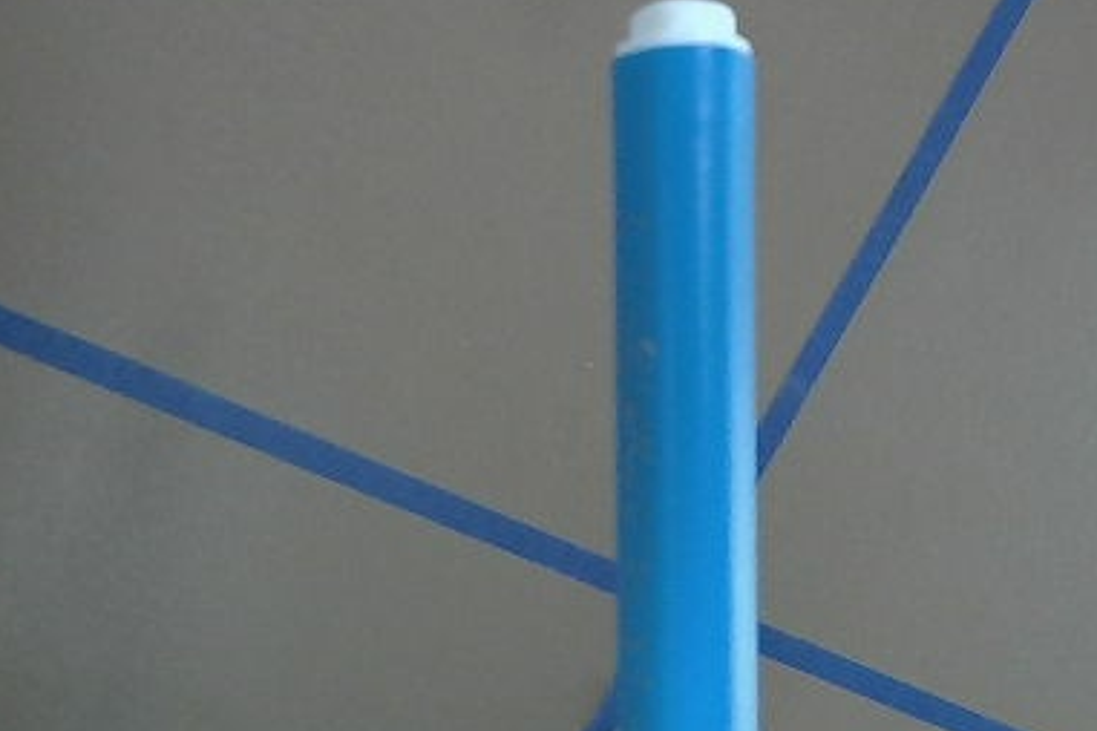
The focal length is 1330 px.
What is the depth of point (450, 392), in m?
0.380
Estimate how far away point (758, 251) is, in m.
0.396
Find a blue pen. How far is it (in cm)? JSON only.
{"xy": [680, 64], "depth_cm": 13.1}
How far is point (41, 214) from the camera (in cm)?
33.8
